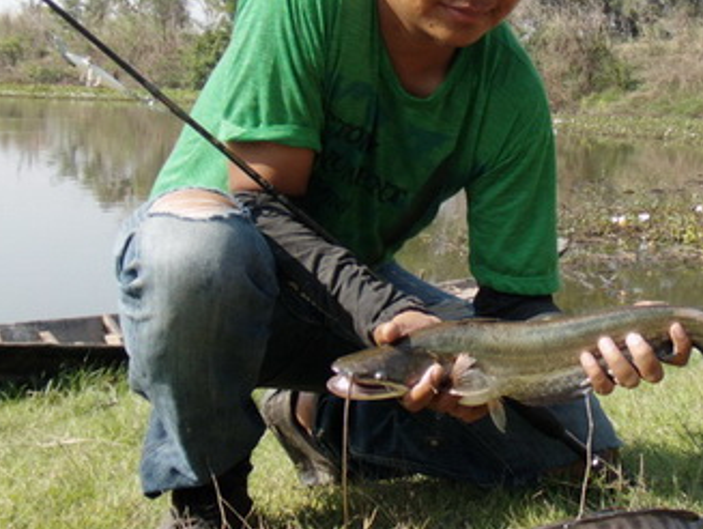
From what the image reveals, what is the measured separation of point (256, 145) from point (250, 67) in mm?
230

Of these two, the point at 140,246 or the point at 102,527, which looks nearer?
the point at 140,246

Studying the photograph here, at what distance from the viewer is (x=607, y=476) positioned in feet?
11.6

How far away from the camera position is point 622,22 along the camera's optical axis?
1917 inches

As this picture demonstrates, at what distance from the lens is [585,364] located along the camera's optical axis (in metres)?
3.07

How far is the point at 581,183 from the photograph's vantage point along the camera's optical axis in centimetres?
1649

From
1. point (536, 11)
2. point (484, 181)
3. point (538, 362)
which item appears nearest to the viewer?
point (538, 362)

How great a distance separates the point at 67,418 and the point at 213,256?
3.19m

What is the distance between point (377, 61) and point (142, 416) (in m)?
2.92

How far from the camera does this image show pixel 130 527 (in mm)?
3727

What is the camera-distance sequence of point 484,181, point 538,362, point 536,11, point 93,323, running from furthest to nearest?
point 536,11
point 93,323
point 484,181
point 538,362

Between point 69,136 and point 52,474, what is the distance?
71.4ft

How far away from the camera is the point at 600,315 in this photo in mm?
3105

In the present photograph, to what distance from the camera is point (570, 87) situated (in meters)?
33.6

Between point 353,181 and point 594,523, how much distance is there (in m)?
1.36

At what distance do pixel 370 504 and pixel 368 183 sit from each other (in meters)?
1.08

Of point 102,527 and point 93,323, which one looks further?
point 93,323

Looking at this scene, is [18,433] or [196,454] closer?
[196,454]

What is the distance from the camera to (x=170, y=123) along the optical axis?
29382mm

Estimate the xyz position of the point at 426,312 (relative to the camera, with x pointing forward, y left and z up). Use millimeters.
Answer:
(3161, -220, -141)

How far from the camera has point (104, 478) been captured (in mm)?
4390

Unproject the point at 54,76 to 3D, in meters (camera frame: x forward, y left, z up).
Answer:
(50.74, 13.42, 8.59)

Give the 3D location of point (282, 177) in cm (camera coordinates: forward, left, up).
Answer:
(333, 21, 27)
